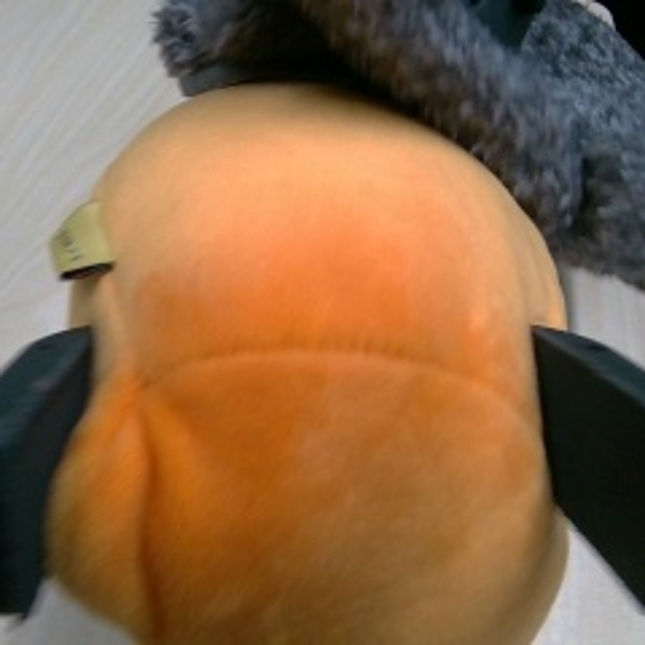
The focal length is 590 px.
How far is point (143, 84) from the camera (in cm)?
33.3
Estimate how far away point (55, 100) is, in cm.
32.7
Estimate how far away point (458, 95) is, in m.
0.105
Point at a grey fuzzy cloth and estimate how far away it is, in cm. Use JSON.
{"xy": [549, 149], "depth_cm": 11.8}
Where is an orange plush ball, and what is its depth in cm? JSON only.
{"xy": [321, 391], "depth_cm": 7.2}
